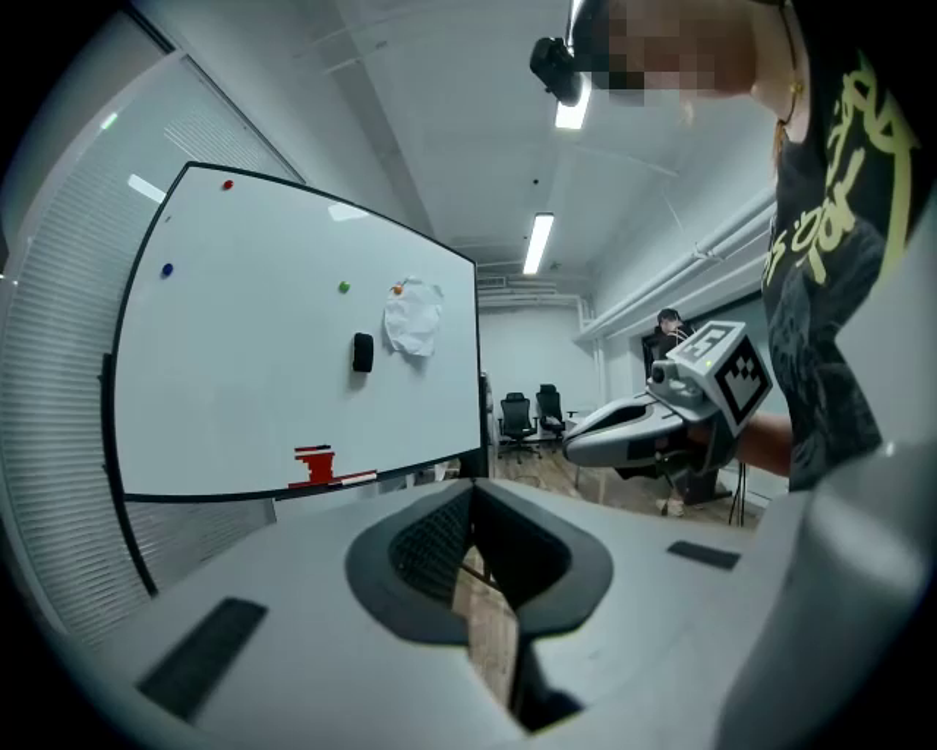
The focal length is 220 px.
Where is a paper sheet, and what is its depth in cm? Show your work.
Pixel: (412, 314)
Opposite edges: (385, 309), (440, 321)
Span in pixels = sqrt((440 - 385)^2 + (321 - 309)^2) = 56 px
Actual span ≈ 18.5 cm
Distance from the camera = focal length * actual span / span in pixels = 220 * 18.5 / 56 = 72.7 cm
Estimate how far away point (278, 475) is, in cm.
39.6
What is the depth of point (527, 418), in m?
3.17
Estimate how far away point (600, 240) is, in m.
2.86
